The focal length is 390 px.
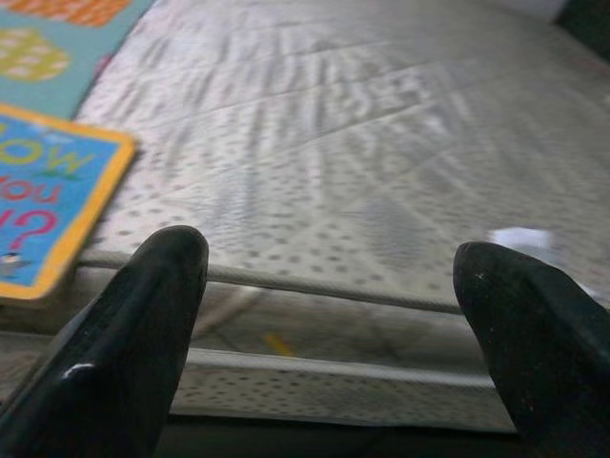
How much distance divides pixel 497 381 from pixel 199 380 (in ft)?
0.991

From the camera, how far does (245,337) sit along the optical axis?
0.995 ft

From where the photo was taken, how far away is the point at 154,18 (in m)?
0.571

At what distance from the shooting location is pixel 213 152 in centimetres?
38.8

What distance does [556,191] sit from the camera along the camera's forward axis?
1.710 ft

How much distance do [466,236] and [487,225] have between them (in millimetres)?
41

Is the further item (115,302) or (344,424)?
(344,424)

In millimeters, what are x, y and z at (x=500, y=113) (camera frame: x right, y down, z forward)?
(333, -205, 667)

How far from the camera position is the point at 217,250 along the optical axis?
30.6 centimetres

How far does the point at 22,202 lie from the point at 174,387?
269 millimetres

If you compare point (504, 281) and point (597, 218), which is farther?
point (597, 218)

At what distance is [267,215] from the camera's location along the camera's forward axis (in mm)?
347

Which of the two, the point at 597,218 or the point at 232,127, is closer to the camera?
the point at 232,127

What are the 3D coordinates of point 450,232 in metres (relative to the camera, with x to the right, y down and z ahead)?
(0.146, 0.001, 0.397)

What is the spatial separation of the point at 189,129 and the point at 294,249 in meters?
0.183

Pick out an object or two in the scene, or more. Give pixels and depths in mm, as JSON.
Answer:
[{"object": "book", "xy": [43, 204], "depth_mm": 281}]

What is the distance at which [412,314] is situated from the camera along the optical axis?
0.321m

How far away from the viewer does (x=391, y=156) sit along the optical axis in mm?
470
